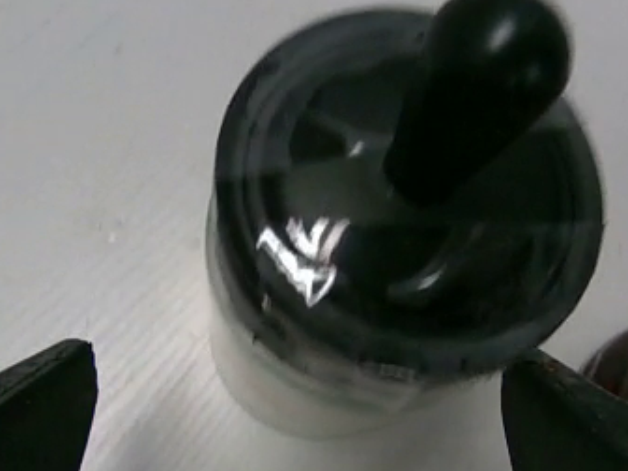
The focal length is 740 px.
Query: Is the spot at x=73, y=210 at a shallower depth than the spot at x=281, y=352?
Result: No.
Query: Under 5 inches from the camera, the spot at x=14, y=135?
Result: No.
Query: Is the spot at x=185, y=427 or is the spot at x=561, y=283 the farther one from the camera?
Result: spot at x=185, y=427
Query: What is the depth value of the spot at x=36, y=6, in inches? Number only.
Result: 9.4
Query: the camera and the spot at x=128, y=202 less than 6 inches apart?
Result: No.
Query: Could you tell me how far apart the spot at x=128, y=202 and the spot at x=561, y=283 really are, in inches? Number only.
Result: 5.7
